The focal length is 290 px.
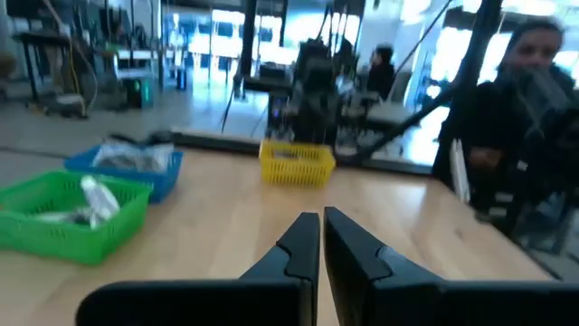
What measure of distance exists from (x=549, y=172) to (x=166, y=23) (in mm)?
3715

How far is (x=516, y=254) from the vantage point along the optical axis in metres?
0.458

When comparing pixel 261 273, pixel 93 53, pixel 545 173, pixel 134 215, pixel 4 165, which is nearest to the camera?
pixel 261 273

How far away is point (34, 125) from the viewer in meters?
2.616

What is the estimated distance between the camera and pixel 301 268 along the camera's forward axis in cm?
6.2

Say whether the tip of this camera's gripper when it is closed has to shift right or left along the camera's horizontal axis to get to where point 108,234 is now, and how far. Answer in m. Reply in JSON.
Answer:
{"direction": "left", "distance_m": 0.219}

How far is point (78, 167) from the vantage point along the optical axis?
43.4cm

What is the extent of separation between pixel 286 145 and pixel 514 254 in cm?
46.6

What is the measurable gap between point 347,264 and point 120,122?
343.9cm

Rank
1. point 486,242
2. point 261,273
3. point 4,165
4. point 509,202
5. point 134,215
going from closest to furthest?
point 261,273 < point 134,215 < point 486,242 < point 509,202 < point 4,165

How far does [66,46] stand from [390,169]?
147.80 inches

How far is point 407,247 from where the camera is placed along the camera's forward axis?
44.0cm

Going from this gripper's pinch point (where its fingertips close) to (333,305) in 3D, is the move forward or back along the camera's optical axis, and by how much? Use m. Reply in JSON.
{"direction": "forward", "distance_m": 0.208}

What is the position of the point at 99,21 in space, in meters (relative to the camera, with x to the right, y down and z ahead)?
(-2.096, -1.574, 3.145)

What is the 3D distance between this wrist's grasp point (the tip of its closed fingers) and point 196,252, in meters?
0.309

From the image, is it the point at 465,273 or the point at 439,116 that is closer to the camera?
the point at 465,273

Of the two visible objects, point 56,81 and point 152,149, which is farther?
point 56,81

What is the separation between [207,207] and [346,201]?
25.6 centimetres

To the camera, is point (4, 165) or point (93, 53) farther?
point (93, 53)

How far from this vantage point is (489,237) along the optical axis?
0.497 metres

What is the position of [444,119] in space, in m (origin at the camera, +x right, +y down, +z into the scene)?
(0.388, -0.120, 0.741)

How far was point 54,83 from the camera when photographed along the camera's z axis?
3.227m

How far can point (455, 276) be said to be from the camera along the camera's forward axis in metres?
0.390

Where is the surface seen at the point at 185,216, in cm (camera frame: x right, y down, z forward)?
(-16.1, 7.7, 44.3)

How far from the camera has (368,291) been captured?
61 millimetres

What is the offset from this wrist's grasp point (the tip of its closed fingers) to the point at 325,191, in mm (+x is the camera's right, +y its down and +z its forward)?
(57, 32, 483)

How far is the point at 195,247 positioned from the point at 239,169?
0.276 meters
